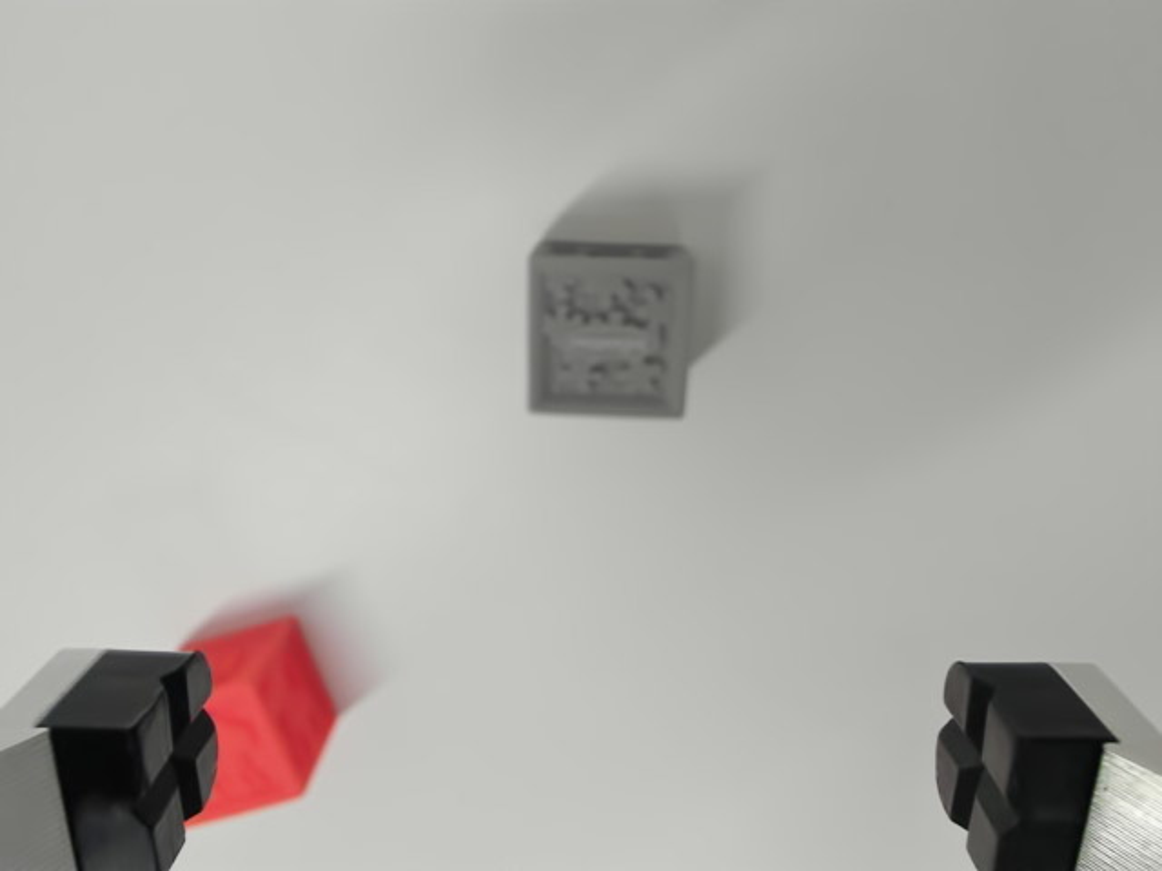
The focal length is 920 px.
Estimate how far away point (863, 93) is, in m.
0.333
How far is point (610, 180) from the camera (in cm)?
34.2
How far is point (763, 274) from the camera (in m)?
0.352
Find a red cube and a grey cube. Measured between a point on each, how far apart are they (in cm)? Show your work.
Red cube: at (273, 708), depth ~ 36.2 cm
Grey cube: at (607, 303), depth ~ 30.7 cm
Difference in the image plane ~ 19.9 cm
Depth difference = 36.2 - 30.7 = 5.5 cm
Distance = sqrt(difference in the image plane**2 + depth difference**2) = sqrt(19.9**2 + 5.5**2) = 20.6 cm
